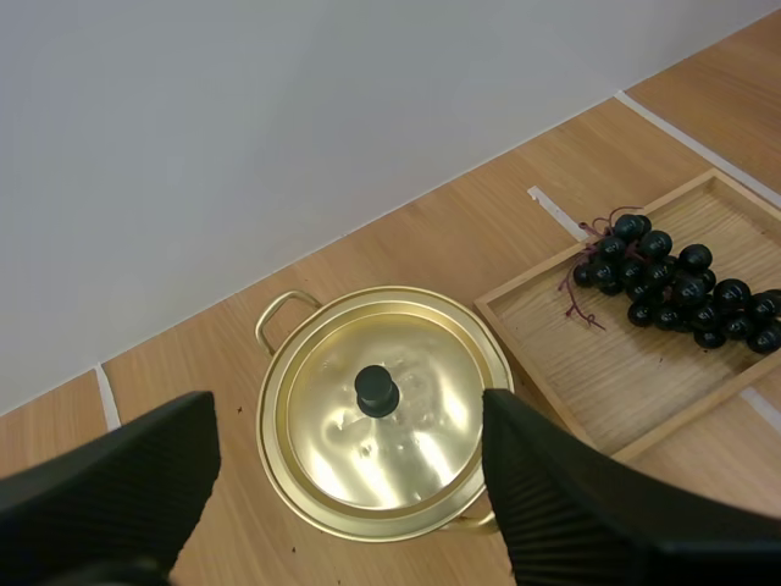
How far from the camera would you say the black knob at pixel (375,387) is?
28.7 centimeters

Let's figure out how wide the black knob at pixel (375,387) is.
2.7 centimeters

